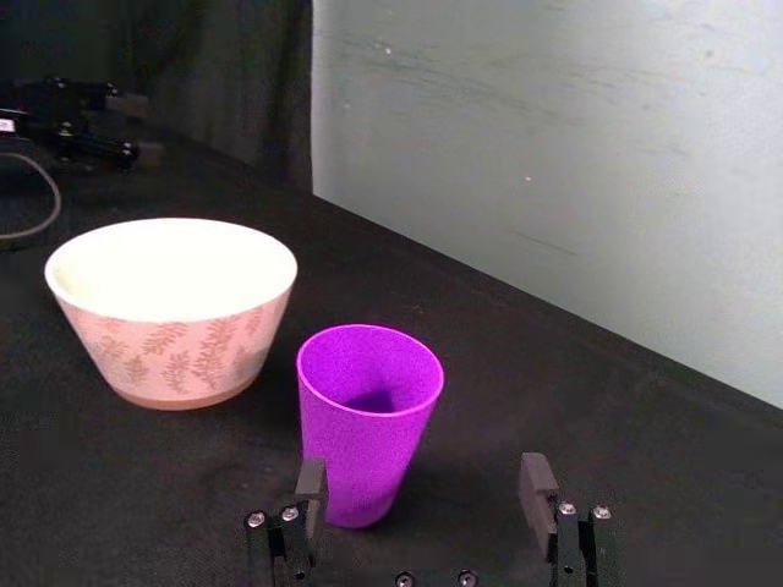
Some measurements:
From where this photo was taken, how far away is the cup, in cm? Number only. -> 18.9
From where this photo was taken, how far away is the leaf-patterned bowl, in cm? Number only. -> 33.7
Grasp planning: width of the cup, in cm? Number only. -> 5.6
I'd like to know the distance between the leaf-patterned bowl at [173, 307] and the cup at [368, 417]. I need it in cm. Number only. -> 21.0
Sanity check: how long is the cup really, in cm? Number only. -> 9.4
